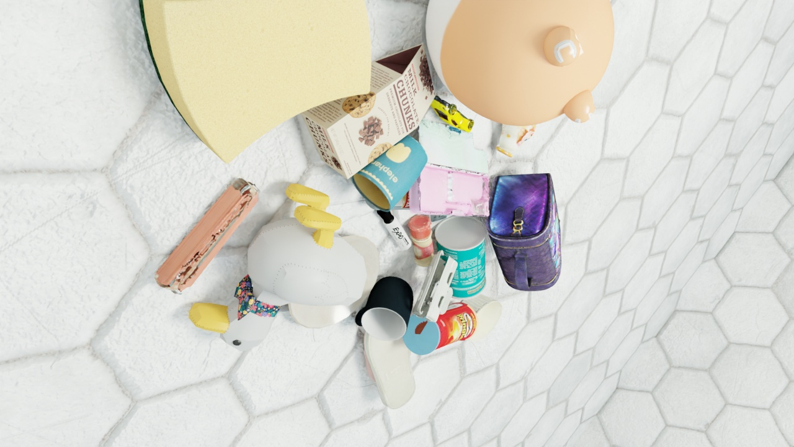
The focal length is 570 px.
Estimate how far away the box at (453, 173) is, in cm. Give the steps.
Edges: (447, 125), (447, 215)
Actual size across the view ≈ 16.1 cm
Size in pixels = 215 - 125 = 90 px
Depth = focal length · actual size / size in pixels = 570 · 16.1 / 90 = 102.0 cm
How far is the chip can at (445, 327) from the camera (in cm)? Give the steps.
Edges: (402, 339), (476, 319)
Actual size across the view ≈ 16.2 cm
Size in pixels = √((476 - 402)² + (339 - 319)²) = 77 px
Depth = focal length · actual size / size in pixels = 570 · 16.2 / 77 = 119.9 cm
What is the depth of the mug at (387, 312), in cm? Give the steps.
Edges: (406, 281), (372, 337)
Actual size across the view ≈ 12.3 cm
Size in pixels = √((406 - 372)² + (337 - 281)²) = 66 px
Depth = focal length · actual size / size in pixels = 570 · 12.3 / 66 = 106.2 cm
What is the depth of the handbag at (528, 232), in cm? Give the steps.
Edges: (521, 174), (526, 291)
Actual size across the view ≈ 23.7 cm
Size in pixels = √((526 - 521)² + (291 - 174)²) = 117 px
Depth = focal length · actual size / size in pixels = 570 · 23.7 / 117 = 115.5 cm
